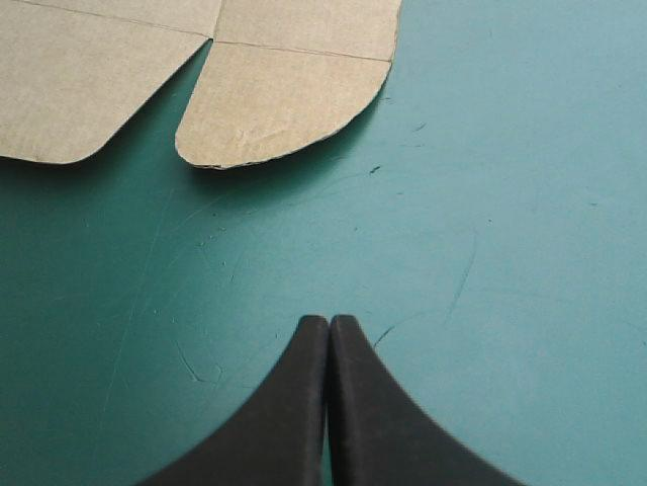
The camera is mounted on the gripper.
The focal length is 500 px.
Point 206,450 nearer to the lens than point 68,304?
Yes.
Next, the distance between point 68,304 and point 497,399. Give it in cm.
18.1 centimeters.
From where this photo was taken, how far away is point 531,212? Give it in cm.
21.9 centimeters.
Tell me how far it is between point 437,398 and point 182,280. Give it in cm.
11.6 centimeters.
